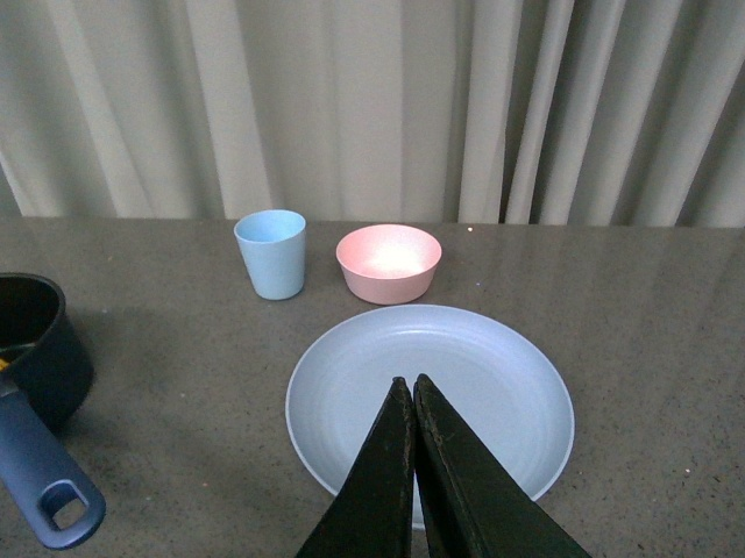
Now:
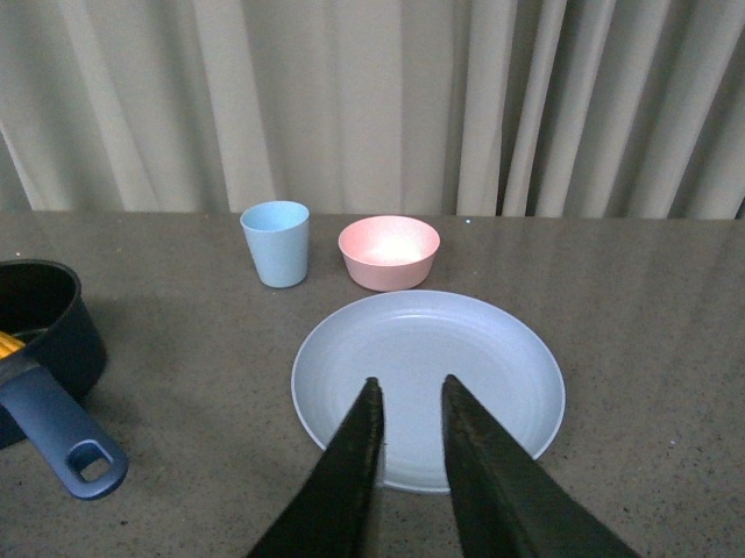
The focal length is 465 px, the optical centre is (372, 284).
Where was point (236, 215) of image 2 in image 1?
[231, 223]
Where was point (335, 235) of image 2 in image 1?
[333, 244]
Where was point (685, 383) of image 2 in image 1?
[698, 404]
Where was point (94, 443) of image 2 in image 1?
[70, 483]
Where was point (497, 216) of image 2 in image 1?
[500, 224]
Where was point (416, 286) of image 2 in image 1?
[416, 299]
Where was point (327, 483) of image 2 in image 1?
on the gripper
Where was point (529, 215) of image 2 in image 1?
[532, 223]
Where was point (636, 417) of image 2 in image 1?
[648, 443]
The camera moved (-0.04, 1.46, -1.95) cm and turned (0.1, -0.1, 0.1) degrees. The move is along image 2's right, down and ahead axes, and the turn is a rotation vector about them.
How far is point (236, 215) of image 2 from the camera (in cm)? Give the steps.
Same point in image 1: (231, 223)
Lens distortion: small
Corrected for the turn = (231, 223) rotated by (-0.1, 0.1, -0.1) degrees = (232, 224)
Disparity in y = 224 - 215 = 9 px, too small to triangulate
Depth: about 71.3 cm
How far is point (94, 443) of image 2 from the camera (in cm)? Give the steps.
Same point in image 1: (70, 483)
Lens distortion: small
Corrected for the turn = (70, 483) rotated by (-0.1, 0.1, -0.1) degrees = (71, 484)
Disparity in y = 484 - 443 = 41 px
Pixels from centre = 484 - 284 = 200 px
Depth = (focal length * move down - pixels from centre * move ahead) / disparity = (465 * 1.46 - 200 * (-1.95)) / 41 = (678.9 - (-390)) / 41 = 1068.9 / 41 = 26.1 cm
